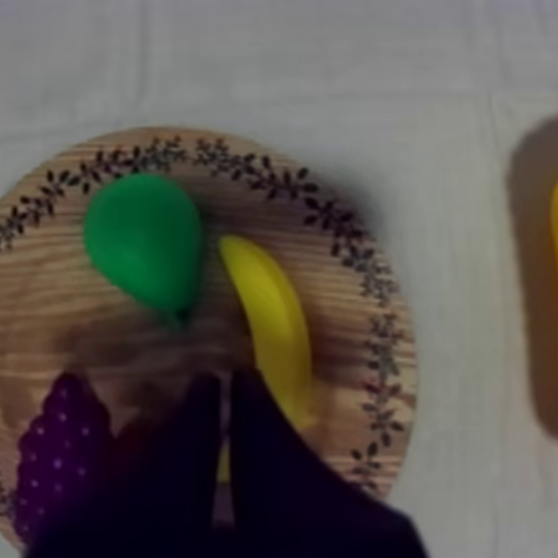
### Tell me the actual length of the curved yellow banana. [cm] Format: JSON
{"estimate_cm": 10.3}

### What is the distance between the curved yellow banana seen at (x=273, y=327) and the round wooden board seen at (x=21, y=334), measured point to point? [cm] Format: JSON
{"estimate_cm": 16.2}

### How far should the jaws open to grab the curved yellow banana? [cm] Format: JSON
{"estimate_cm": 2.9}

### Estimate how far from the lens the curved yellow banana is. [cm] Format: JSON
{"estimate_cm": 30.1}

